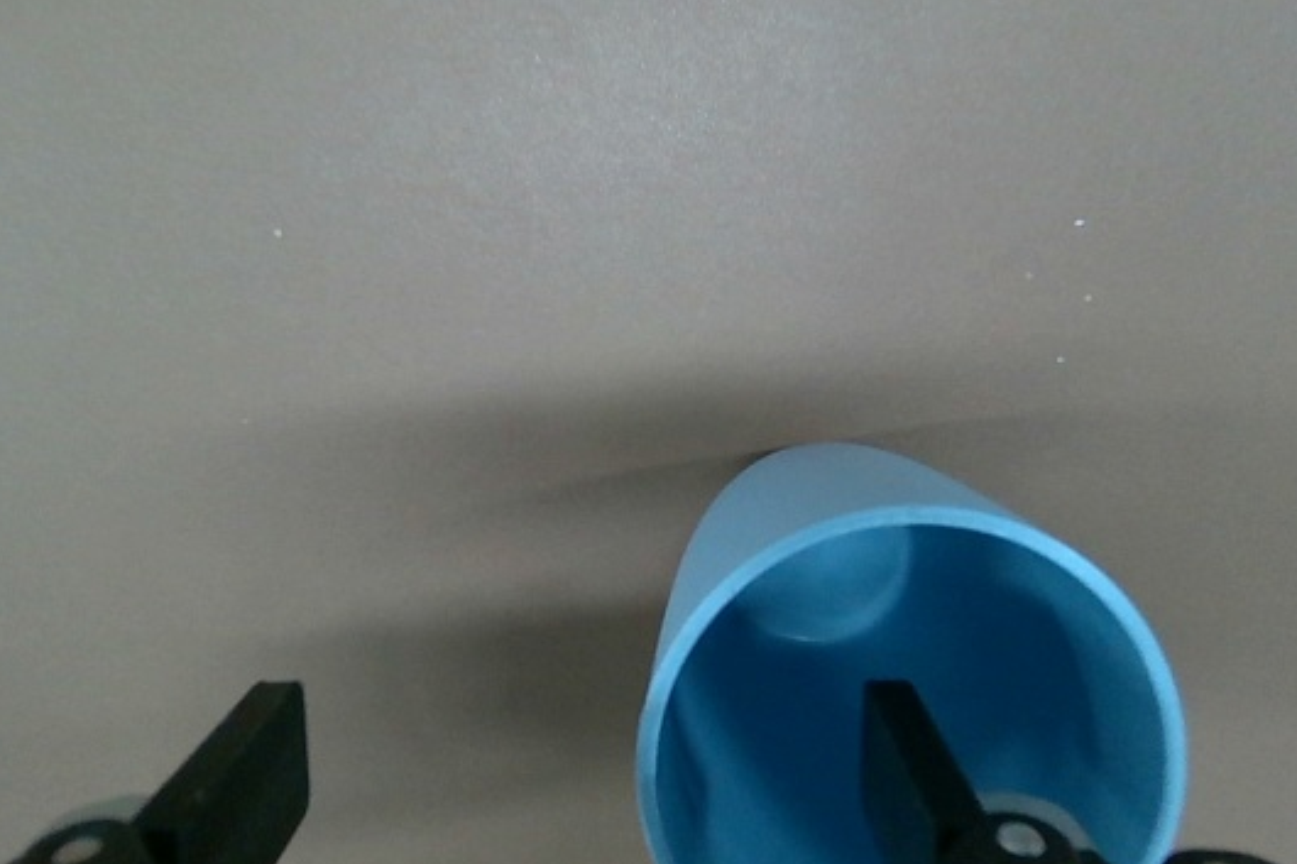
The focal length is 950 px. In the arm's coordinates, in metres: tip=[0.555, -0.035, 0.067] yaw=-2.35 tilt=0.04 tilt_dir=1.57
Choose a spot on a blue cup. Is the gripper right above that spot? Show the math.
Blue cup: pixel (843, 566)
Where the gripper would land: (613, 557)
Gap right in the image: about 0.057 m
Gap up in the image: about -0.002 m
Image right, in the arm's axes = (cos(yaw), sin(yaw)) = (cos(-2.35), sin(-2.35)) = (-0.703, -0.711)
Image up, in the arm's axes = (-sin(yaw), cos(yaw)) = (0.711, -0.703)
Move = gap right * image right + gap up * image up = 0.057 * (-0.703, -0.711) + (-0.002) * (0.711, -0.703) = (-0.041, -0.039) m
New position = tip + move = (0.555, -0.035) + (-0.041, -0.039) = (0.514, -0.074) m
Length of the move = sqrt((-0.041)^2 + (-0.039)^2) = 0.057 m
Lined up (within 0.02 m)? 0.057 >= 0.02, so no
